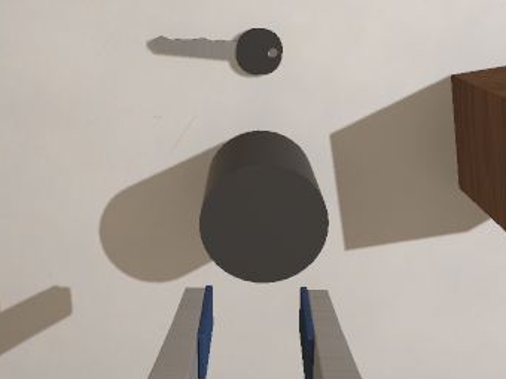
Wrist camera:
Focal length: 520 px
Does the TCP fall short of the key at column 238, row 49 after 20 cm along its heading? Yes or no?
no

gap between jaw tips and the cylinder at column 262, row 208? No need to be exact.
approximately 4 cm

